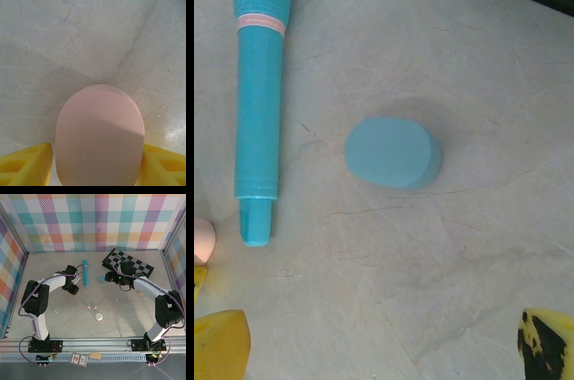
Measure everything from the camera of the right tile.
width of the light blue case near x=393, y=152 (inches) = 1.6
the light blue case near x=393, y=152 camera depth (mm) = 203
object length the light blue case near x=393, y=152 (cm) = 6.1
